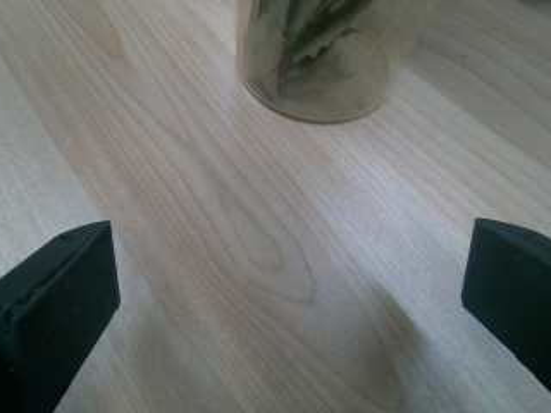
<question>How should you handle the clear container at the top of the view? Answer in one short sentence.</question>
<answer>Grip it gently by its sides and keep it upright so the contents don't spill.</answer>
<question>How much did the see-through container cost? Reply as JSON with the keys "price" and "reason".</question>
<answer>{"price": null, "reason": "The photo doesn't show what the container cost."}</answer>
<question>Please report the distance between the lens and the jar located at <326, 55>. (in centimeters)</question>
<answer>11.5 centimetres.</answer>
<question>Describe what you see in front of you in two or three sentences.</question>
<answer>I see a pale wood-grain surface with a clear container near the top edge, holding something that looks like dried leaves. Two dark gripper fingers reach in from the left and right sides. The surface between them is empty, with some soft shadows.</answer>
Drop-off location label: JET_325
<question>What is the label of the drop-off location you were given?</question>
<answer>JET_325</answer>
